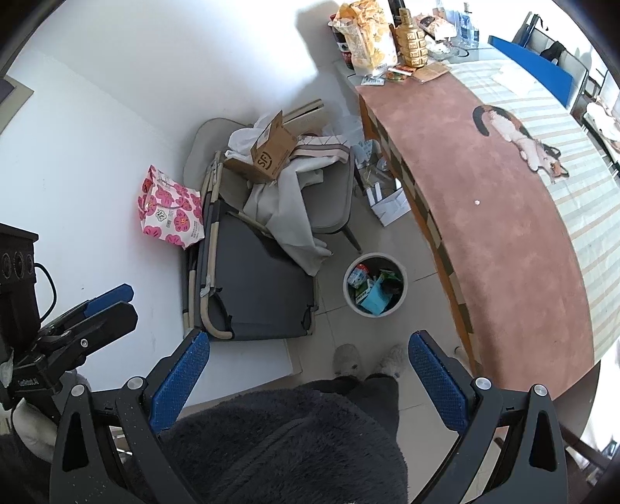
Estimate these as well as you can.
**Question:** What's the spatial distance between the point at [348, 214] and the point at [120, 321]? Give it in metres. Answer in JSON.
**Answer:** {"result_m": 0.813}

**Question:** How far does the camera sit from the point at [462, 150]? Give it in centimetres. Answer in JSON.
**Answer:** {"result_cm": 42.3}

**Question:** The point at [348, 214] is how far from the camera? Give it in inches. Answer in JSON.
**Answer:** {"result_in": 33.3}

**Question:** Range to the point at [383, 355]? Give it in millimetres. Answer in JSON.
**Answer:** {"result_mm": 1038}

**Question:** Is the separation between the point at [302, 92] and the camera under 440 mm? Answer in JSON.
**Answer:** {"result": false}

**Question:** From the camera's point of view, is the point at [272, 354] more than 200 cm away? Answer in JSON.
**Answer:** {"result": false}

